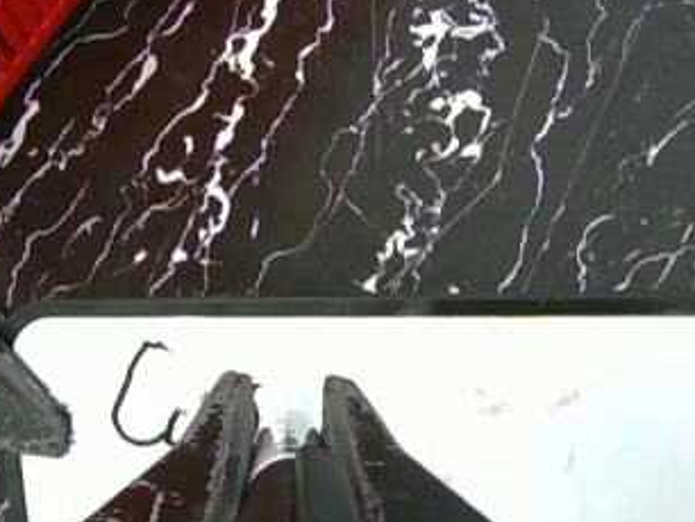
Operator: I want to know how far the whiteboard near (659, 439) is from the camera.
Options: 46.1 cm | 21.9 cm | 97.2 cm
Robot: 21.9 cm
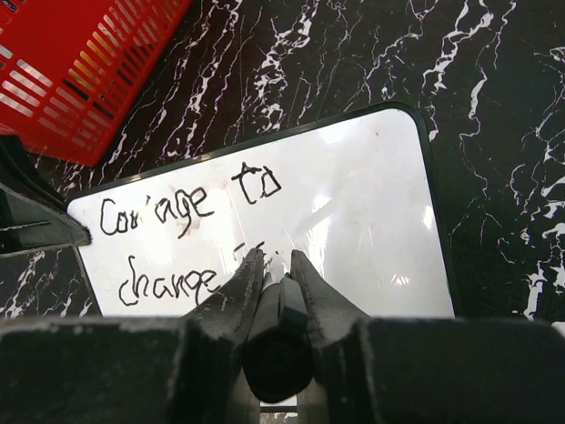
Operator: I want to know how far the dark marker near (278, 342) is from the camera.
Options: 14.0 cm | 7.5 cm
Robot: 7.5 cm
